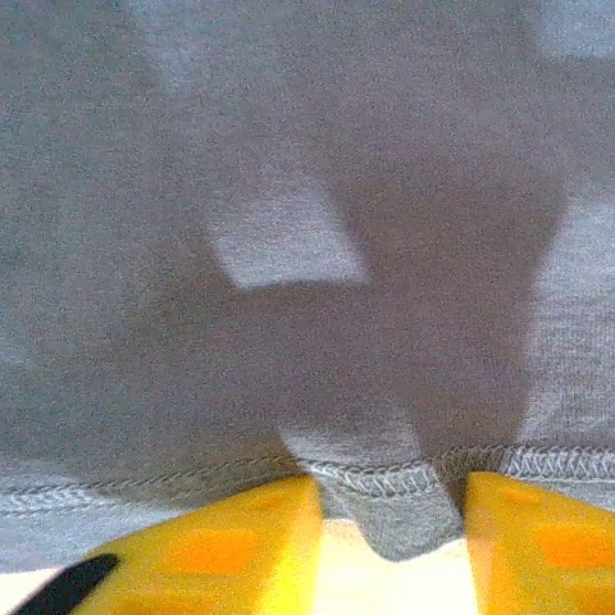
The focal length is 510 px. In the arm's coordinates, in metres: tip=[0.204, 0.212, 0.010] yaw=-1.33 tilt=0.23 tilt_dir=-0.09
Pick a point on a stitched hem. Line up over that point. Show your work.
Stitched hem: at (419, 477)
Spot straight below the gripper: (391, 499)
Offset right in the image ≈ 0.005 m
Offset up in the image ≈ 0.007 m
Image right, in the arm's axes = (cos(yaw), sin(yaw)) = (cos(-1.33), sin(-1.33)) = (0.238, -0.971)
Image up, in the arm's axes = (-sin(yaw), cos(yaw)) = (0.971, 0.238)
Move = offset right * image right + offset up * image up = 0.005 * (0.238, -0.971) + 0.007 * (0.971, 0.238) = (0.008, -0.003) m
Goal = tip + move = (0.204, 0.212) + (0.008, -0.003) = (0.212, 0.209) m
Distance to move = sqrt(0.008^2 + (-0.003)^2) = 0.009 m
Already lined up (within 0.02 m)? 0.009 < 0.02, so yes
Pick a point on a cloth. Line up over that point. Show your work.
Cloth: at (382, 249)
Spot straight below the gripper: (391, 499)
Offset right in the image ≈ -0.001 m
Offset up in the image ≈ 0.047 m
Image right, in the arm's axes = (cos(yaw), sin(yaw)) = (cos(-1.33), sin(-1.33)) = (0.238, -0.971)
Image up, in the arm's axes = (-sin(yaw), cos(yaw)) = (0.971, 0.238)
Move = offset right * image right + offset up * image up = -0.001 * (0.238, -0.971) + 0.047 * (0.971, 0.238) = (0.045, 0.012) m
Goal = tip + move = (0.204, 0.212) + (0.045, 0.012) = (0.249, 0.224) m
Distance to move = sqrt(0.045^2 + 0.012^2) = 0.047 m
Already lined up (within 0.02 m)? 0.047 >= 0.02, so no
